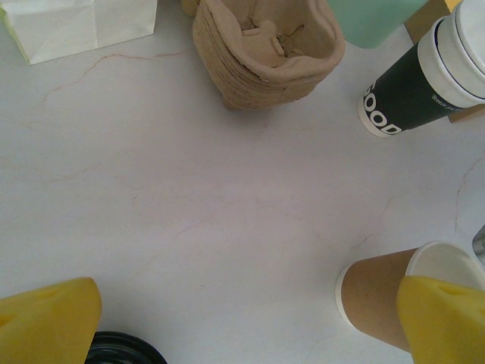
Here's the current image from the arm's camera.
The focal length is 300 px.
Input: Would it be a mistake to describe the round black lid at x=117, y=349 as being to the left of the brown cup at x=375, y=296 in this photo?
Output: no
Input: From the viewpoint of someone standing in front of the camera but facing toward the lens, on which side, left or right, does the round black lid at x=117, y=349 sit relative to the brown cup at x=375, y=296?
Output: right
